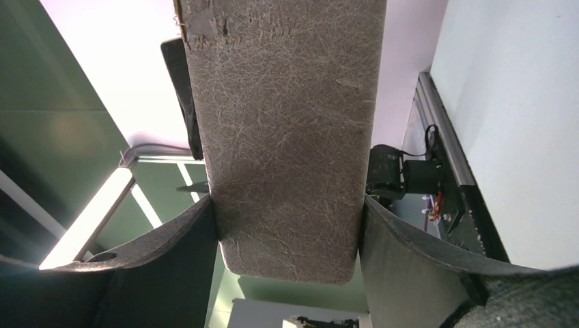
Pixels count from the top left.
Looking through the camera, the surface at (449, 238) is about 482 mm away.
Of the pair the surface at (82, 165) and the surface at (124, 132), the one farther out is the surface at (82, 165).
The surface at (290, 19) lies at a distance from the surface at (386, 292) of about 93 mm.
